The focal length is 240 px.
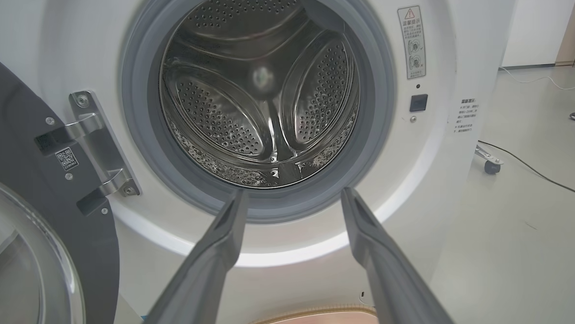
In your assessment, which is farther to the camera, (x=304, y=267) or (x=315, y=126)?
(x=315, y=126)

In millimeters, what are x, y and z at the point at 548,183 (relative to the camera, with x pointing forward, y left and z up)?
(823, -963, -81)

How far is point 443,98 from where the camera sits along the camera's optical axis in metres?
0.283

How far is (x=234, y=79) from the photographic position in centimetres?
55.1

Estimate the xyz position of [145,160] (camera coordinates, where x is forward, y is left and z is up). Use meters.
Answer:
(0.291, 0.175, 0.001)

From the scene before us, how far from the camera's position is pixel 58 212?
207mm

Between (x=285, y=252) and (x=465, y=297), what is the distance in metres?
0.446

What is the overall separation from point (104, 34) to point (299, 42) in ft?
1.262

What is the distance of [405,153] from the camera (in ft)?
1.066

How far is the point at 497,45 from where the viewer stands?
0.248m

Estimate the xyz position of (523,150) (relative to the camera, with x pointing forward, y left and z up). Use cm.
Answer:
(103.6, -107.6, 5.4)

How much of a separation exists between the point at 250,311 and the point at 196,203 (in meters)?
0.239

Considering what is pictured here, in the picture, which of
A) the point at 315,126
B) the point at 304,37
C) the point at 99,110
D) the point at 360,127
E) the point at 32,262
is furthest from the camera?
the point at 315,126

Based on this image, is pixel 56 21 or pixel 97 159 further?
pixel 97 159

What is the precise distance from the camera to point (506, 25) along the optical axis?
9.39 inches

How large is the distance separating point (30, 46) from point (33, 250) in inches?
7.31

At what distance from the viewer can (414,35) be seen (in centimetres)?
25.2

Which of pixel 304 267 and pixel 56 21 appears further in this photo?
pixel 304 267

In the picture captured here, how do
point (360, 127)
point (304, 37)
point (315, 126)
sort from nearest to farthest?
point (360, 127), point (304, 37), point (315, 126)

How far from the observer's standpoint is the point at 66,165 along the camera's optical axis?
21.8 centimetres

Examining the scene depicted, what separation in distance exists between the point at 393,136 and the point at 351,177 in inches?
3.08

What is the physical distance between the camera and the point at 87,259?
0.234m

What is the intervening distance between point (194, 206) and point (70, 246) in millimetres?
138
